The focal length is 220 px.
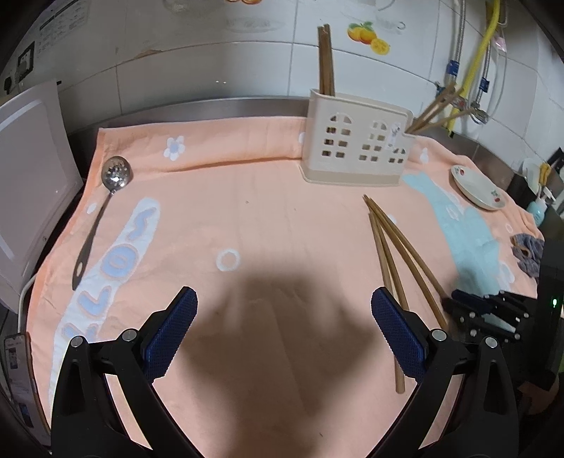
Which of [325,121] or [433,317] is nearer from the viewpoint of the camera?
[433,317]

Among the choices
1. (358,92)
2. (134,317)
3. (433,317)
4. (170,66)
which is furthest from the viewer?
(358,92)

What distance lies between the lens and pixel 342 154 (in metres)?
0.309

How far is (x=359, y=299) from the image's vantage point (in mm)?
197

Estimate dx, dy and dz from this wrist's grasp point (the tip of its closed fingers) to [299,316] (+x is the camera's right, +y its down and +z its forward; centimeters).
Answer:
(1.4, 4.4, 5.1)

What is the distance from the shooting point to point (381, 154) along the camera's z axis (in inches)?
12.34

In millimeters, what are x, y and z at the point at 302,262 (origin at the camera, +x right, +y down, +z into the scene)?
(20, 36, 226)

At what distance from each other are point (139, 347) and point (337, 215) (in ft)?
0.881

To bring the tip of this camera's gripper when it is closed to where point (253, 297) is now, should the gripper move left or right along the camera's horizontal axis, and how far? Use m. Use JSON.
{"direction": "left", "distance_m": 0.028}

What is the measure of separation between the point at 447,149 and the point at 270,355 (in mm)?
610

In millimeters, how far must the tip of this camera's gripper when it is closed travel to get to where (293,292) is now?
74

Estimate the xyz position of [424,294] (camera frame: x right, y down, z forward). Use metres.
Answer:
(0.159, 0.075, 0.200)

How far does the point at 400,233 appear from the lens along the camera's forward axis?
26.6cm

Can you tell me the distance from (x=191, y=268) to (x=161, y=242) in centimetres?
6.0

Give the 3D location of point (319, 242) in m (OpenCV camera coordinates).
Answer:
(0.041, 0.018, 0.248)

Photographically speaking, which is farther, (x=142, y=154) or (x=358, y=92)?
(x=358, y=92)

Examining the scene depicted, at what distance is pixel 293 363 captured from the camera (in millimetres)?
150

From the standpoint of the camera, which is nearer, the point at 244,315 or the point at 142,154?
the point at 244,315

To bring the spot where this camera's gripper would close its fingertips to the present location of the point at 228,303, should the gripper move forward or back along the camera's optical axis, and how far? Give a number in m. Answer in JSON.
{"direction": "forward", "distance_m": 0.054}

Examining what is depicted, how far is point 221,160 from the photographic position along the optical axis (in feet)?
1.147

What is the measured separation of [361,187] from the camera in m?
0.346

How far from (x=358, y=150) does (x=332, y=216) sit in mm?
117

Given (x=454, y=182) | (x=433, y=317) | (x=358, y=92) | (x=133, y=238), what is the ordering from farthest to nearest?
(x=454, y=182)
(x=358, y=92)
(x=133, y=238)
(x=433, y=317)

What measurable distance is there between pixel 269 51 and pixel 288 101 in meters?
0.103

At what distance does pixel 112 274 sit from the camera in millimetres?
187

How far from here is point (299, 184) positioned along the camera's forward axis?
0.334 metres

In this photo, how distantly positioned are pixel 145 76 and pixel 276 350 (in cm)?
45.1
